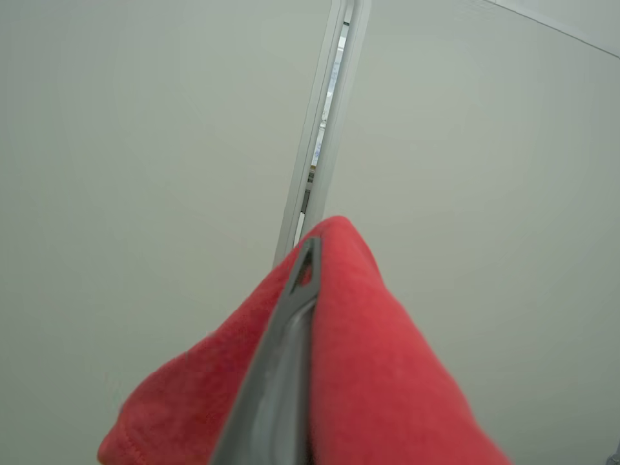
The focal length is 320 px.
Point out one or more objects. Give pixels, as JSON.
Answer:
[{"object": "red fabric", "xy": [369, 388]}]

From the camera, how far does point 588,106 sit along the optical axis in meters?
0.683

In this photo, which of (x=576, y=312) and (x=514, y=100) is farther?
(x=576, y=312)

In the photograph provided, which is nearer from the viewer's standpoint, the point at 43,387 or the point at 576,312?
the point at 43,387

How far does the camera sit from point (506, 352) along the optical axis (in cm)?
74.7

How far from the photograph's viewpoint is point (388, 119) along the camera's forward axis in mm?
627

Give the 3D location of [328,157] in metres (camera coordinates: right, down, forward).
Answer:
(0.036, -0.150, 0.629)

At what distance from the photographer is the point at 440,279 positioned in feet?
2.289

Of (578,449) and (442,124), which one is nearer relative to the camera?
(442,124)

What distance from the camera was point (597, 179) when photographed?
71.6cm

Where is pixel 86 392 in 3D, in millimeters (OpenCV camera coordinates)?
(-421, 302, 604)

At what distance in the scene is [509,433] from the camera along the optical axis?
2.561 ft

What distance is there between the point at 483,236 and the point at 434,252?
12.5cm

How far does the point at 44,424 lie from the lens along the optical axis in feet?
1.951

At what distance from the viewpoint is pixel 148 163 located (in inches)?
22.91

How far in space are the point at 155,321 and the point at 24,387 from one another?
0.260 meters

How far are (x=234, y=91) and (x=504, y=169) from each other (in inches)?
23.34

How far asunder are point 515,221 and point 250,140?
616mm
